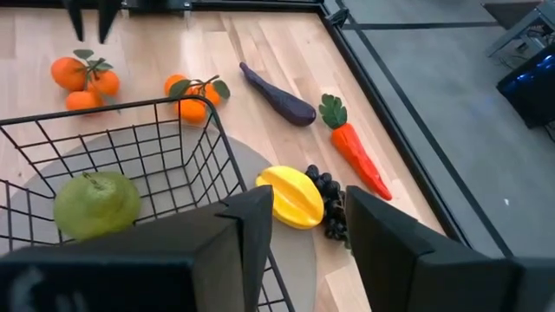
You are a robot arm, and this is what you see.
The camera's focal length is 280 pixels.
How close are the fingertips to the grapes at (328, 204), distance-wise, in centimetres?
30.0 centimetres away.
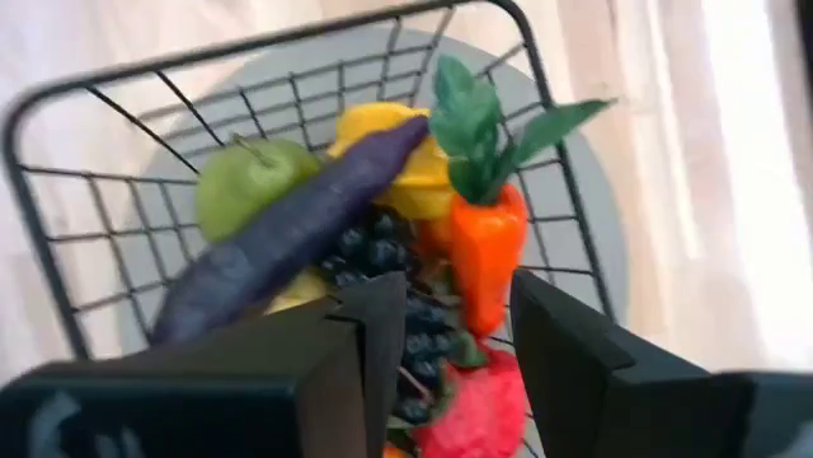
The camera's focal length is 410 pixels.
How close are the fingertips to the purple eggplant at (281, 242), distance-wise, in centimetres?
11.1 centimetres away.
